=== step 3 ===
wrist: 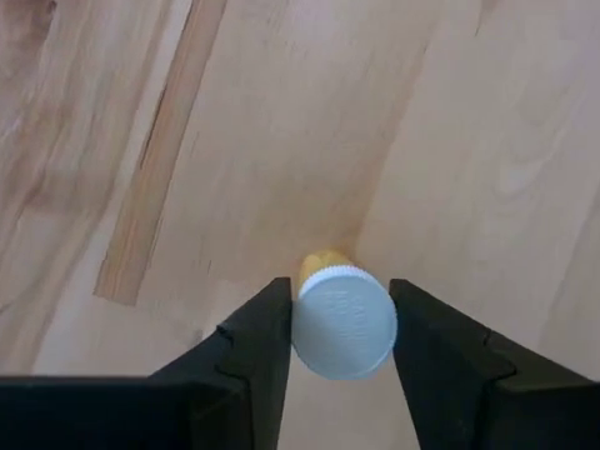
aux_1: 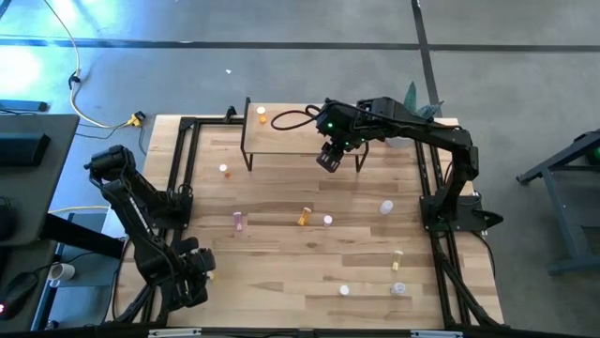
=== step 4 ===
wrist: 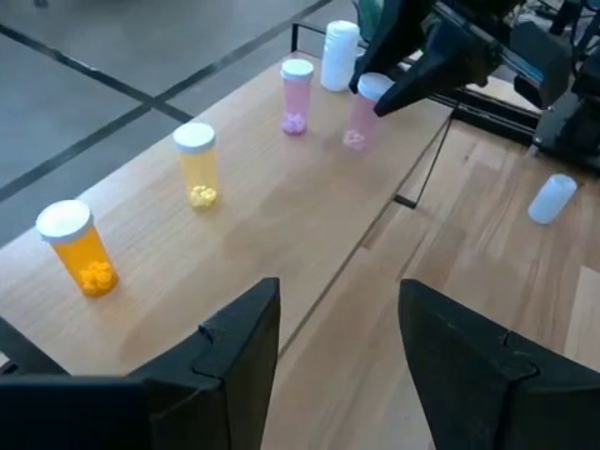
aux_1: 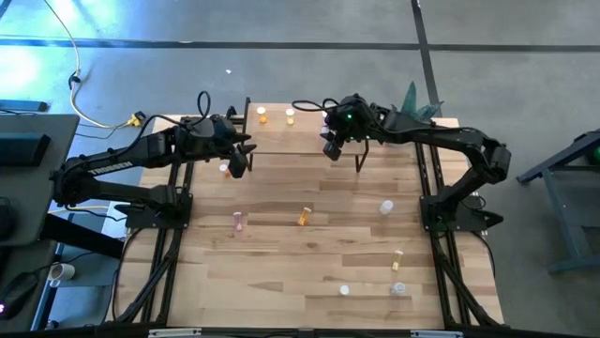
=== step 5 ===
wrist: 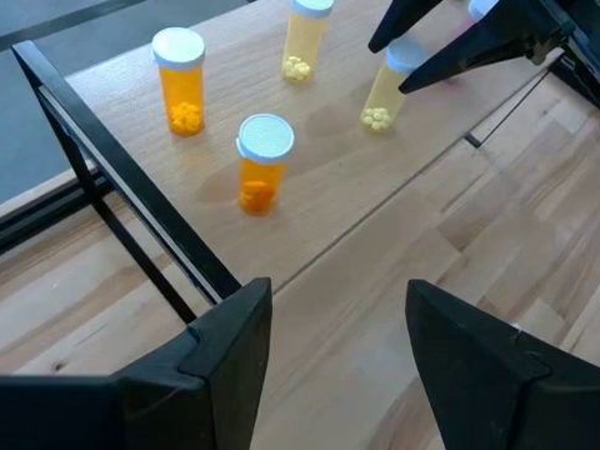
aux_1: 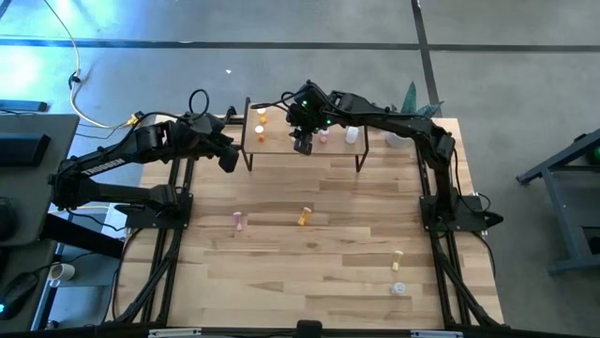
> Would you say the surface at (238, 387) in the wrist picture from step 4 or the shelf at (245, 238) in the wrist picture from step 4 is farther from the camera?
shelf at (245, 238) in the wrist picture from step 4
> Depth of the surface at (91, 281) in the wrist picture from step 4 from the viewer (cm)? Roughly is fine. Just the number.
24
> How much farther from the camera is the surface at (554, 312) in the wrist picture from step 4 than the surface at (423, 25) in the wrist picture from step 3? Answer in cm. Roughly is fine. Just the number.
27
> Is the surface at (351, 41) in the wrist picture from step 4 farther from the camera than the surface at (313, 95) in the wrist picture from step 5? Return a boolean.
true
